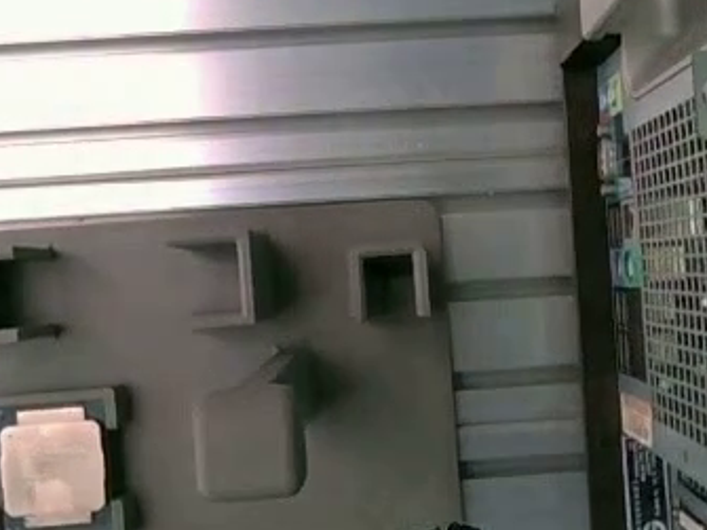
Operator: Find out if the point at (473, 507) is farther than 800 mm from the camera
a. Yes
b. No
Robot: b
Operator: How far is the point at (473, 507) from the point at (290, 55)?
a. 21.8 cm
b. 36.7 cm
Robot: a
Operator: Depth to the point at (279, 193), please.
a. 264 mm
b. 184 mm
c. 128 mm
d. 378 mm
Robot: d
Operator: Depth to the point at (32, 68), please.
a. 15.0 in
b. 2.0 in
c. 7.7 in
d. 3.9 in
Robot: a
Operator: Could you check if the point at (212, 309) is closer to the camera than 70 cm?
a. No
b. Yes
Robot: b
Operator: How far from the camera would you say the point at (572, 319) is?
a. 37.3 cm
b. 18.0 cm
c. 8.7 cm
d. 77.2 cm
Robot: a
